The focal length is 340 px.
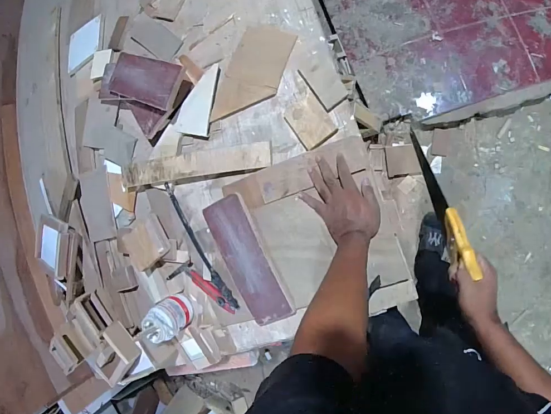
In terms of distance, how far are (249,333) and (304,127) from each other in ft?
1.565

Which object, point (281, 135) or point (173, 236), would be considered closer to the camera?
point (281, 135)

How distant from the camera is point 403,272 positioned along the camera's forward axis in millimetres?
633

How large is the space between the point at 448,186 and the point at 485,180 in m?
0.157

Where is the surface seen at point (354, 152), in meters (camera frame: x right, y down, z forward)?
(0.148, -0.105, 0.639)

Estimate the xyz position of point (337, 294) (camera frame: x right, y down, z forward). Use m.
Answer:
(0.078, 0.113, 0.433)

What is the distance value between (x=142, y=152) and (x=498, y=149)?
125.4 centimetres

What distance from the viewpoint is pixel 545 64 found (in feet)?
2.992

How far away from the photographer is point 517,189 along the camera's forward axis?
1.124 meters

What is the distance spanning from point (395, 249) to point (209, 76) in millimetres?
536

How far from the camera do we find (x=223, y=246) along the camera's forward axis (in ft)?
2.371

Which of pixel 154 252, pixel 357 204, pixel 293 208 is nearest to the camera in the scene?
pixel 357 204

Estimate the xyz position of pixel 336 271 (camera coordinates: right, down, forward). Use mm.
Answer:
(90, 96, 500)

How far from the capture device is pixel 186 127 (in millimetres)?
734

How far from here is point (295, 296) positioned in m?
0.688

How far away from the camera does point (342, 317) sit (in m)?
0.379

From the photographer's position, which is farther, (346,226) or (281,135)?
(281,135)

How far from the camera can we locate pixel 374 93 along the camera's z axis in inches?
46.56

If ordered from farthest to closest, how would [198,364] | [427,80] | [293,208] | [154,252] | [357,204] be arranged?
[427,80], [198,364], [154,252], [293,208], [357,204]

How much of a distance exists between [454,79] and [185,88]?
36.34 inches

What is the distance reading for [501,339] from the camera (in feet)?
1.304

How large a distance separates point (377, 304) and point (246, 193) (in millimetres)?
354

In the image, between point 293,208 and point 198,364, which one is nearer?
point 293,208
